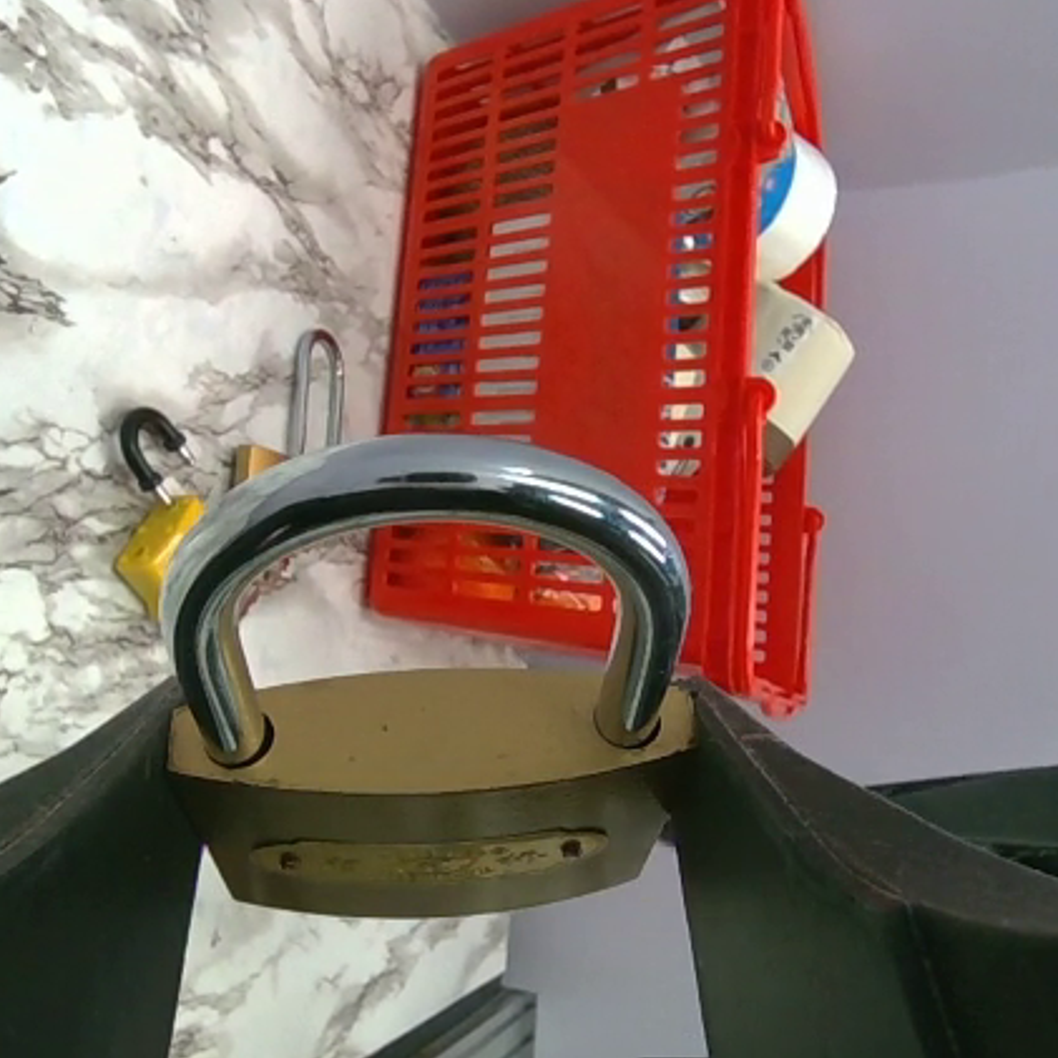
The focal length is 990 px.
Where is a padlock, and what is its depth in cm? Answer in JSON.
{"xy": [438, 792], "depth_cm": 11.1}
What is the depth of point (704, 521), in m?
0.501
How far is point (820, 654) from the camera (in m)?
0.826
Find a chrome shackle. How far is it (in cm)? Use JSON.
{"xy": [415, 478], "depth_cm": 8.4}
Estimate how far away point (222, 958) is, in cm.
49.7
